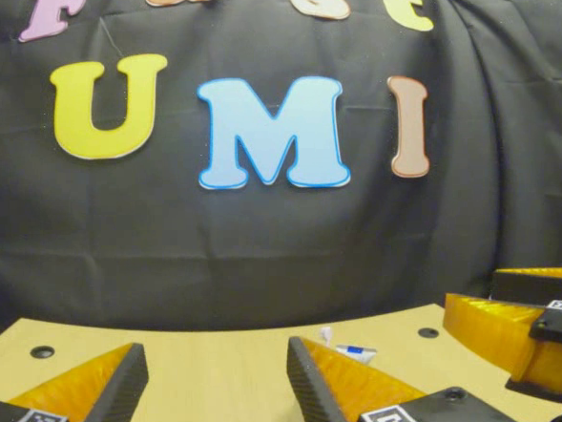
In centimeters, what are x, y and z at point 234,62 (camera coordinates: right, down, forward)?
(-7.5, -32.6, 52.3)

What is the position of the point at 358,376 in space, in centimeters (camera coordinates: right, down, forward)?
(3.4, 7.0, 9.9)

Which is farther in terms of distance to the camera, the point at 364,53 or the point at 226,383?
the point at 364,53

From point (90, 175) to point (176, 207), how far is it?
20.3 centimetres

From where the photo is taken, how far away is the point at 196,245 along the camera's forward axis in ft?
1.847

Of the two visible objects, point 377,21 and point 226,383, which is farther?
point 377,21

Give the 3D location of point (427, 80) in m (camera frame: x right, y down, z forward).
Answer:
(0.385, -0.353, 0.632)

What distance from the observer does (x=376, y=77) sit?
0.612m

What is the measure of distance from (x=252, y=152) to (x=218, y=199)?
0.118 meters

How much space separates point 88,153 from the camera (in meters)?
0.519

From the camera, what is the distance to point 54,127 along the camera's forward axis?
50.3 cm

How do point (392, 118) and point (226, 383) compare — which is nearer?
point (226, 383)

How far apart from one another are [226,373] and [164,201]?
37.9 cm

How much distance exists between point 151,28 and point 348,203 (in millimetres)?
583

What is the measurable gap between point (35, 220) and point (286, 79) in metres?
0.654

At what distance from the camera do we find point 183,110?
1.723 feet

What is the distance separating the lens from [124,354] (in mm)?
109

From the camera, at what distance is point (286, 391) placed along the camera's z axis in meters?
0.428

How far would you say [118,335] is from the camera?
54.1 cm

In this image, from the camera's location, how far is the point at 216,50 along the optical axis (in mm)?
514

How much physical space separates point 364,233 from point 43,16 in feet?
3.336
